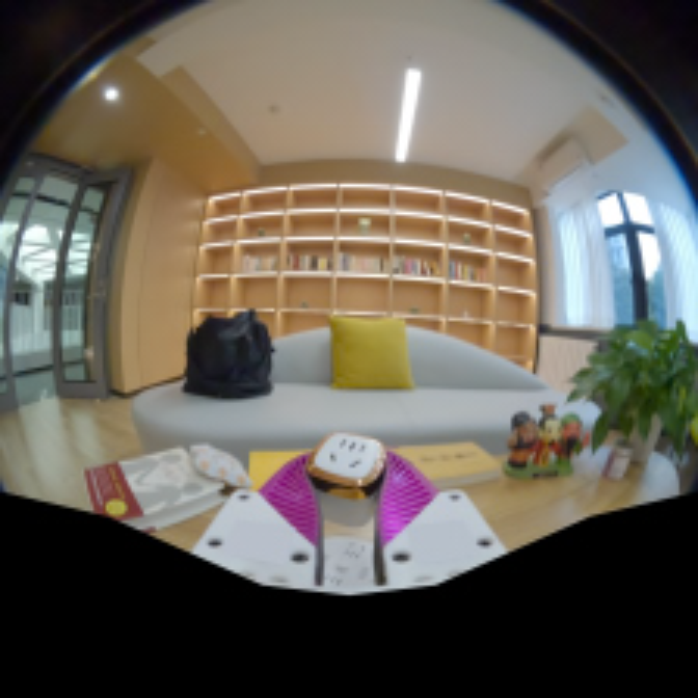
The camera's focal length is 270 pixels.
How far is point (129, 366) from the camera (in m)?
1.726
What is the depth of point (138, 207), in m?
1.522
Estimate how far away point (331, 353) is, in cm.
134.9
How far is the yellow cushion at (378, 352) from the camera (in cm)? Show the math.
Physical size ≈ 35.1 cm
Opposite edges: (334, 352), (406, 352)
Size in pixels = 406 − 334 = 72 px
Depth = focal length × physical size / size in pixels = 270 × 35.1 / 72 = 131.6 cm
